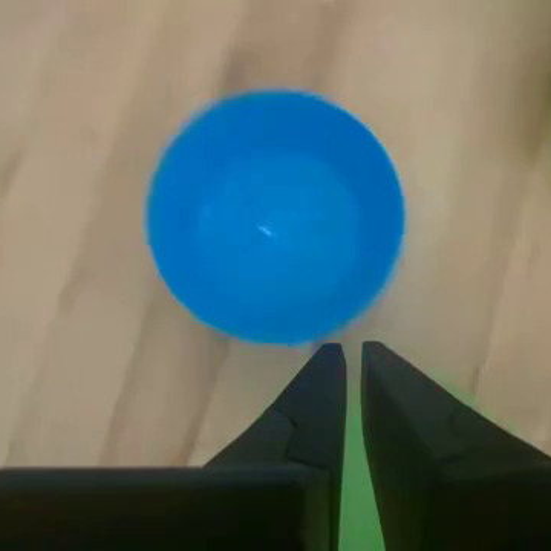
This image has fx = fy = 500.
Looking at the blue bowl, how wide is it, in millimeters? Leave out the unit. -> 119
